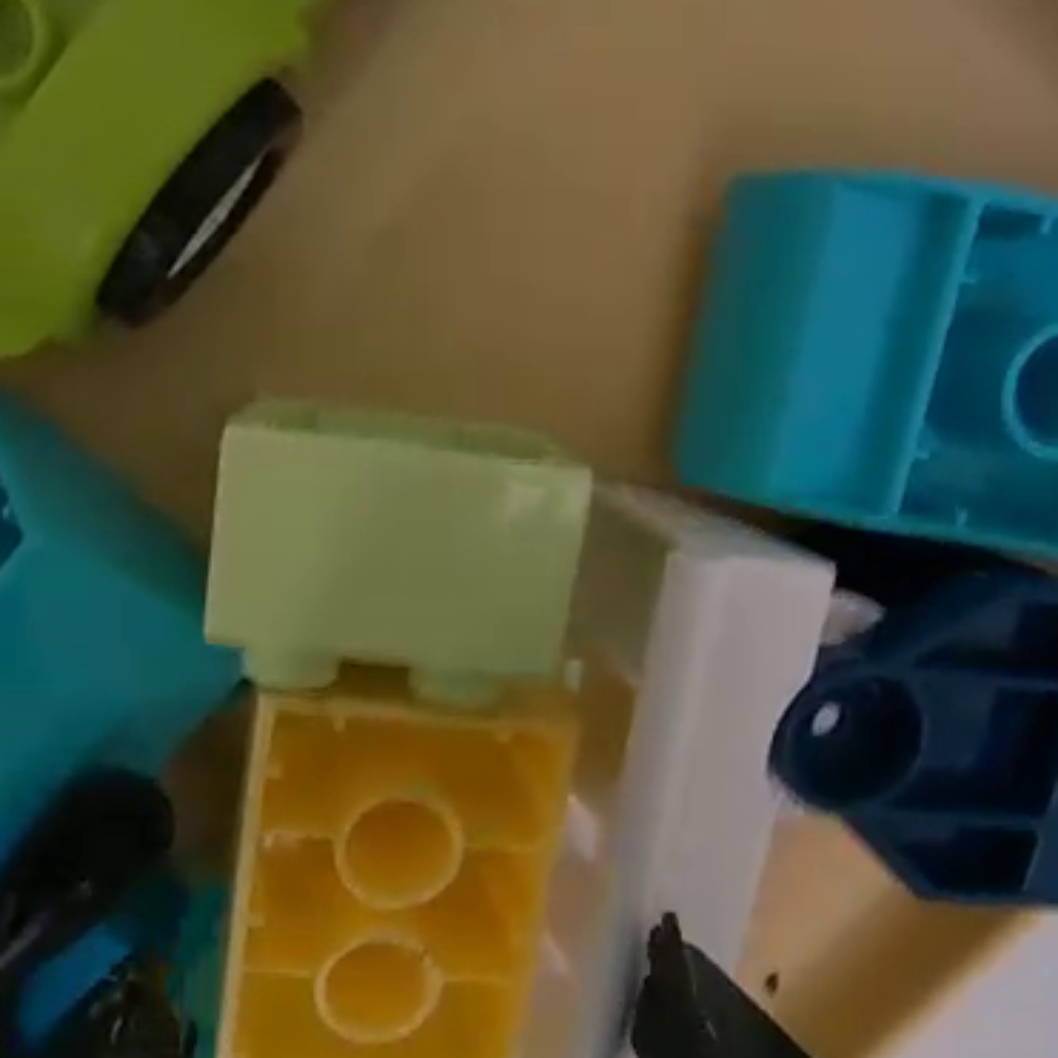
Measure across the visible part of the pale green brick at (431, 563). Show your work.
Actual size ≈ 3.1 cm
Endpoints: (211, 535), (573, 582)
Size in the image = √((573 - 211)² + (582 - 535)²) = 365 px
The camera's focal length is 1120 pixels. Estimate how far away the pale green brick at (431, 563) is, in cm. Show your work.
Depth = focal length × actual size / size in the image = 1120 × 3.1 / 365 = 9.5 cm
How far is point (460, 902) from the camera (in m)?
0.11
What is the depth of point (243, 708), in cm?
13.0
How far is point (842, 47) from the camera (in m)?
0.12
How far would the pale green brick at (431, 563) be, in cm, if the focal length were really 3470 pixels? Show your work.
Depth = focal length × actual size / size in the image = 3470 × 3.1 / 365 = 29.5 cm
